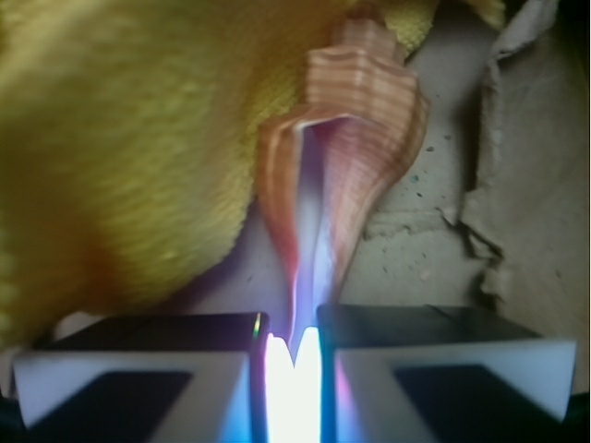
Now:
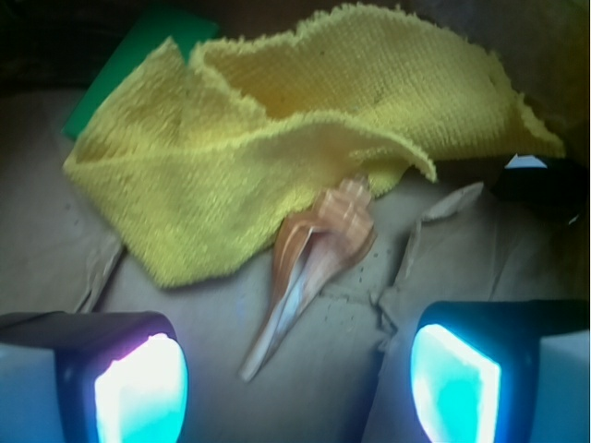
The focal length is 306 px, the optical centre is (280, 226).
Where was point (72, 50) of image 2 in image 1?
out of view
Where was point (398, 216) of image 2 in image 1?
[446, 79]
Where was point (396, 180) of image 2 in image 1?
[428, 21]
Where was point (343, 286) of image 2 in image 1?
[397, 212]
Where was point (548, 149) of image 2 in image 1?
out of view
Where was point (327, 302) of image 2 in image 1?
[379, 244]
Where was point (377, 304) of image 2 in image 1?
[458, 222]
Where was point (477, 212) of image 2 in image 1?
[554, 39]
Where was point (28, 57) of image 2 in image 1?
out of view
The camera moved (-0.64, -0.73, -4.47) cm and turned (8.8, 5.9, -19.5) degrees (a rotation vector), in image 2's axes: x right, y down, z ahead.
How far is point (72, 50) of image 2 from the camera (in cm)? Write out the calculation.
Match in image 1: out of view, so can't triangulate
Depth by eye ≈ 10.7 cm
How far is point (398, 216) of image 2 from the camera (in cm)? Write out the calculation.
Match in image 1: (446, 79)
Lens distortion: too large to triangulate
Depth by eye ≈ 13.4 cm
